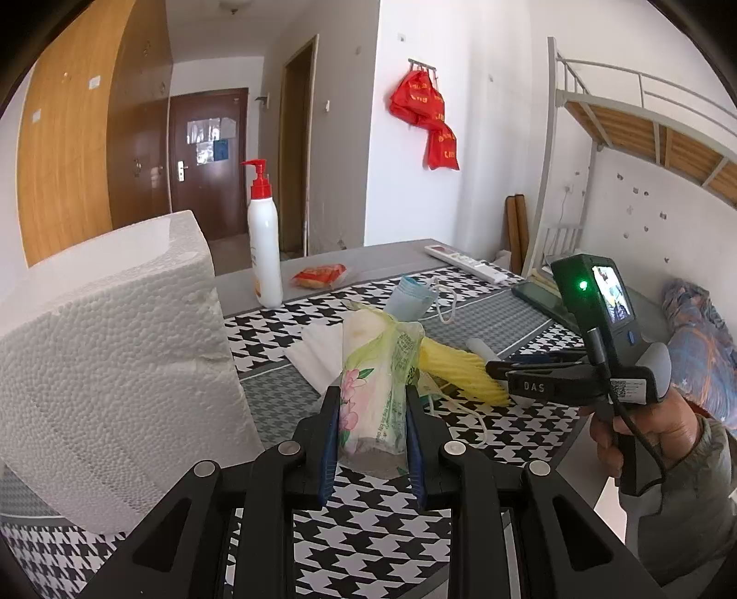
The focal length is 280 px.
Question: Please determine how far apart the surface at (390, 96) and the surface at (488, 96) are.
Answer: 876 mm

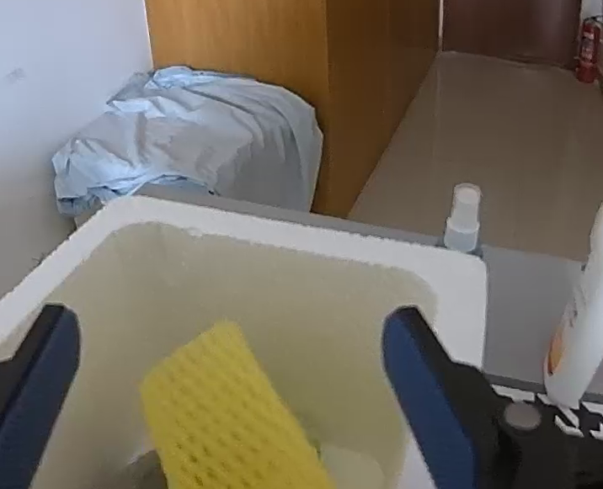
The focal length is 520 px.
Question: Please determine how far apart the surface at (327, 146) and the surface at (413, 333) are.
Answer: 1423 mm

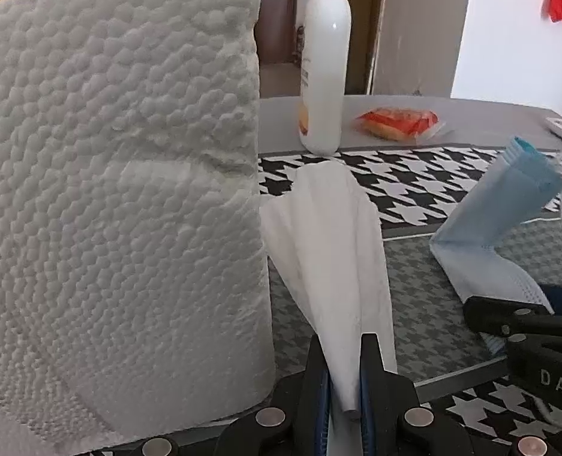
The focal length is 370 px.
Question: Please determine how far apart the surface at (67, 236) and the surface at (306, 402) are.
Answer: 68 mm

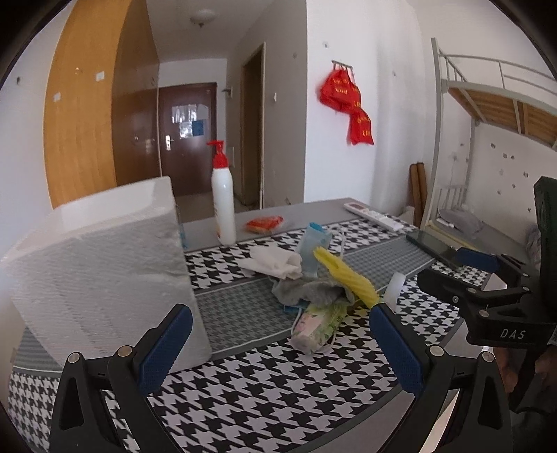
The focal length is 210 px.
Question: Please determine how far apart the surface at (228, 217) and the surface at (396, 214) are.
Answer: 2213 mm

